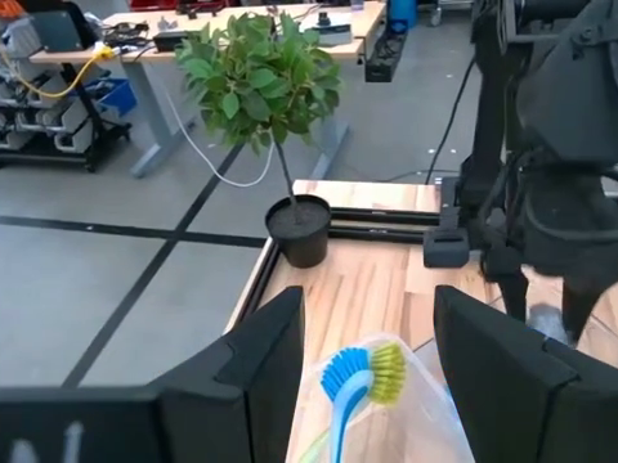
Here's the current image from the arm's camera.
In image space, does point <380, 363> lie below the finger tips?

Yes.

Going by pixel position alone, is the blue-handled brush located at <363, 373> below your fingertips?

Yes.

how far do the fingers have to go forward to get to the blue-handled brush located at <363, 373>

271 mm or so.

